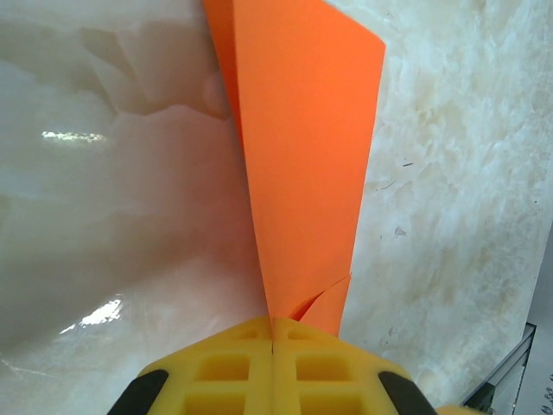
Robot self-check: advance 140mm in gripper direction; still short of the bright orange paper sheet near <302, 67>? Write 1 for yes and 0 for no. 0
